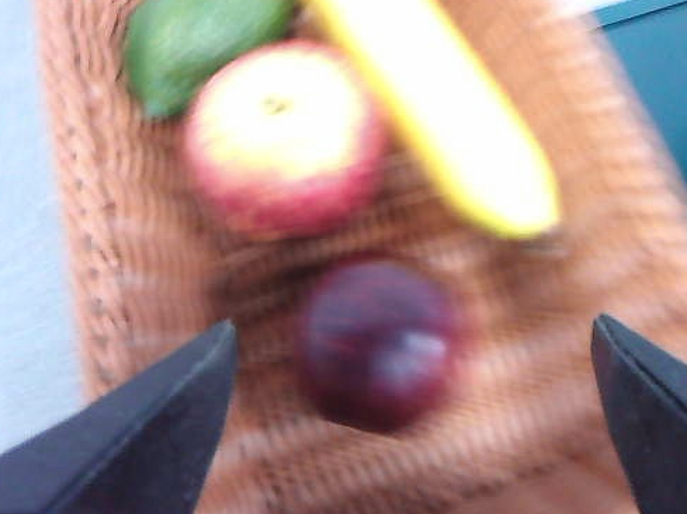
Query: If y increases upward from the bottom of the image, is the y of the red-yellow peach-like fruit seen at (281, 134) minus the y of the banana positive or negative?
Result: Negative
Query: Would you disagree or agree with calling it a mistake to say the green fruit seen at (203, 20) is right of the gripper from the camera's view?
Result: Agree
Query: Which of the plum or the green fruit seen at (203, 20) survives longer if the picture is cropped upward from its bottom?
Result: The green fruit
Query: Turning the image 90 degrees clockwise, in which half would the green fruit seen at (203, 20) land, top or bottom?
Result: Top
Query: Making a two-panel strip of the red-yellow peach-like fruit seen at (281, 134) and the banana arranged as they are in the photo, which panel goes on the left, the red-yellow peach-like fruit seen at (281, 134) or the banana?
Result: The red-yellow peach-like fruit
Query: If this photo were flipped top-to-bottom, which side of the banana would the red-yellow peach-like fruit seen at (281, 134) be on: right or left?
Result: Left
